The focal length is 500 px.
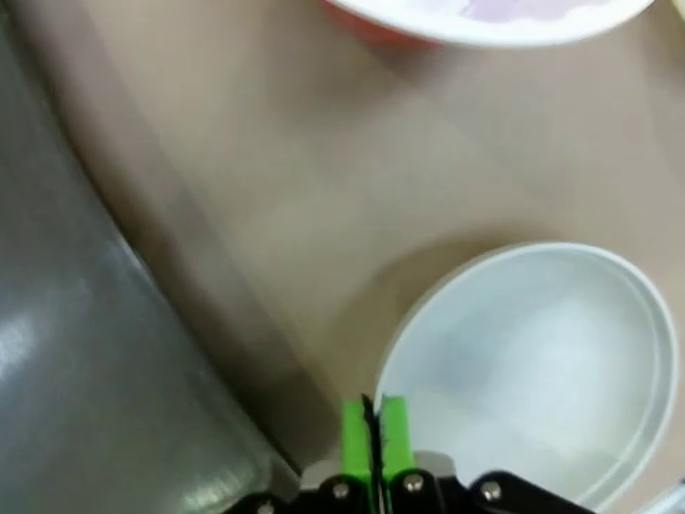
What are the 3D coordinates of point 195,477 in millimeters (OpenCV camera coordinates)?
(-65, 98, 203)

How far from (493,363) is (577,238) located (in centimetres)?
6.8

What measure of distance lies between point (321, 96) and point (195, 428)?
14.1 cm

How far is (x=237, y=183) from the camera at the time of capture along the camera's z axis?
176 mm

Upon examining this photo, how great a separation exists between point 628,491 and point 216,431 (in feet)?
0.722

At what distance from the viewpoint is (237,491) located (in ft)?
0.674

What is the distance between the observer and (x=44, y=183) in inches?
6.63

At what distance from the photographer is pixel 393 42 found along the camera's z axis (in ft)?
0.545

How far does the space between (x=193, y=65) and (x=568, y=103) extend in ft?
0.464

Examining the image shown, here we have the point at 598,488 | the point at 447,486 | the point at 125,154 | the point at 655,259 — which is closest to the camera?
the point at 447,486

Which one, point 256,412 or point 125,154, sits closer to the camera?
point 125,154

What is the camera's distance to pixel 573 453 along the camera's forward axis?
155mm

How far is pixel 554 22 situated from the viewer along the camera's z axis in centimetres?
7.1

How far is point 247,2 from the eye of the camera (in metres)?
0.160

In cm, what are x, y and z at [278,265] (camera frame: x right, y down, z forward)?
(-2.3, 0.3, 18.4)

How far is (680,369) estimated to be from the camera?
0.208 meters

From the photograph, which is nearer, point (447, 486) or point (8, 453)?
point (447, 486)

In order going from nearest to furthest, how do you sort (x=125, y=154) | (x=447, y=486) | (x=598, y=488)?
(x=447, y=486) < (x=598, y=488) < (x=125, y=154)

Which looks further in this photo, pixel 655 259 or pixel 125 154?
pixel 655 259

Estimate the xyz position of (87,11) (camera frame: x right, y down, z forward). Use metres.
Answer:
(-0.097, -0.091, 0.156)

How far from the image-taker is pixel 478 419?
16.2cm

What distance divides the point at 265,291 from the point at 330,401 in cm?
5.3

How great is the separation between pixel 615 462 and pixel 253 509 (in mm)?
128
